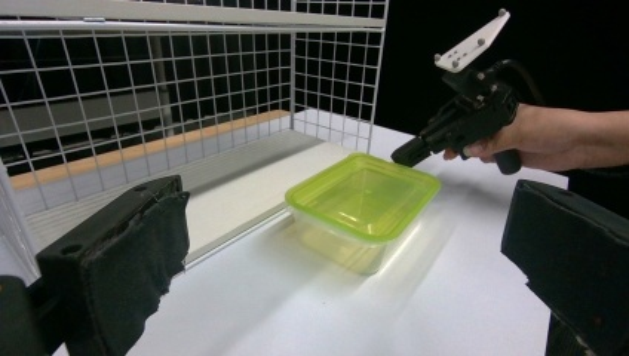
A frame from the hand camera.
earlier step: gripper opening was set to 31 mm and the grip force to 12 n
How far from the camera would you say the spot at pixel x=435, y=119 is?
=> 38.1cm
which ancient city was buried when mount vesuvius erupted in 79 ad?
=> pompeii was buried by the eruption.
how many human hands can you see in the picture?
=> just one
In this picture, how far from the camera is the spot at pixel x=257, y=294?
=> 25.6cm
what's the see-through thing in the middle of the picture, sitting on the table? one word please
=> container
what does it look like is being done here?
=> handling a food container
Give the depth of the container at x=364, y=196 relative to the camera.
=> 38.6cm
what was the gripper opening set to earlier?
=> 31 mm
